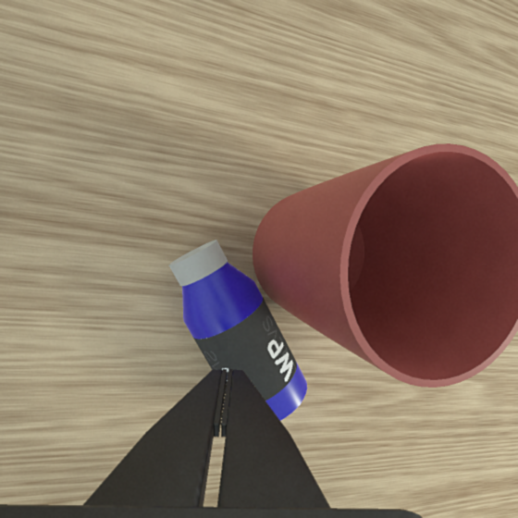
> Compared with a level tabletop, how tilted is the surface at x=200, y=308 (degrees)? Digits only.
43
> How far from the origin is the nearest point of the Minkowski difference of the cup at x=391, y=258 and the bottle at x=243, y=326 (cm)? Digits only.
0.6
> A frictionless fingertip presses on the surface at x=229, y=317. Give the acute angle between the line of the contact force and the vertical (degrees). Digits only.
3
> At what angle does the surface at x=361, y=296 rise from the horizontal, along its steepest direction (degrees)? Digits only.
88
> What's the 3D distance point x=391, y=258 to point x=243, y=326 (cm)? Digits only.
10.7
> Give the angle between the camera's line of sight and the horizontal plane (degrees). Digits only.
73
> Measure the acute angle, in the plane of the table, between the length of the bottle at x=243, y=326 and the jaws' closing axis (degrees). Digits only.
61
